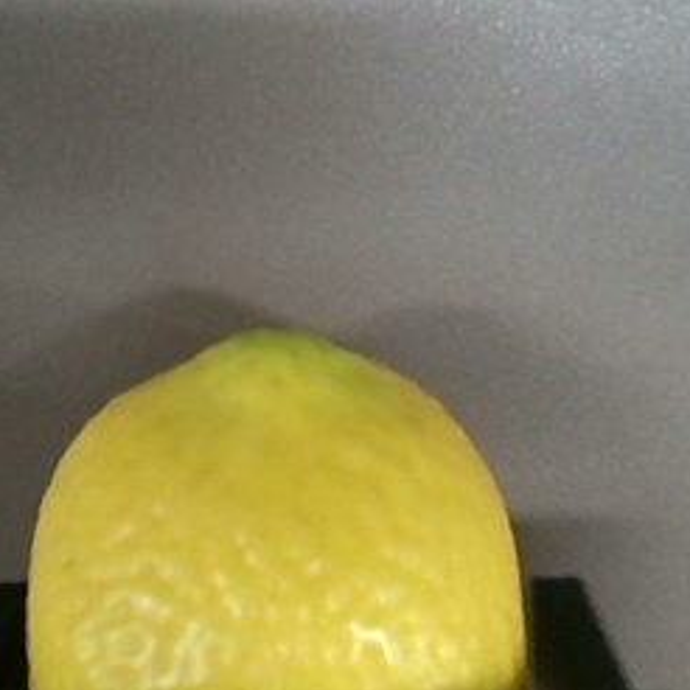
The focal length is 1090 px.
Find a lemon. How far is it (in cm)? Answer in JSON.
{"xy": [281, 649], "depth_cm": 11.1}
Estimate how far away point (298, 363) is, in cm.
13.4
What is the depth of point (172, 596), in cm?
11.3
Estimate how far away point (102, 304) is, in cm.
14.9
